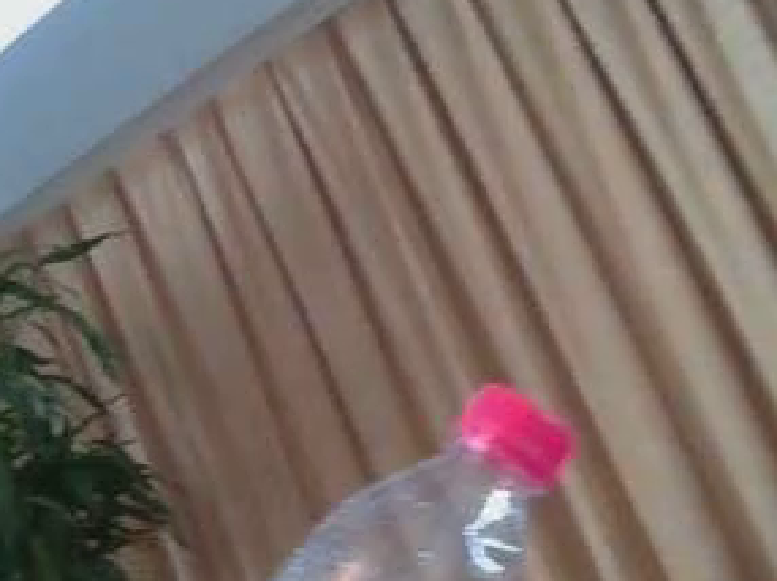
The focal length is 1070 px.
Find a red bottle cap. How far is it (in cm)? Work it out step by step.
Position in the image: (501, 427)
Edge pixels: (498, 463), (534, 405)
Size in the image = sqrt((534 - 498)^2 + (463 - 405)^2) = 68 px
Physical size ≈ 1.9 cm
Depth = focal length * physical size / size in the image = 1070 * 1.9 / 68 = 29.9 cm
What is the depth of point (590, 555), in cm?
230.3
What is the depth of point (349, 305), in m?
2.563
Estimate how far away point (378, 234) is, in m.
2.518
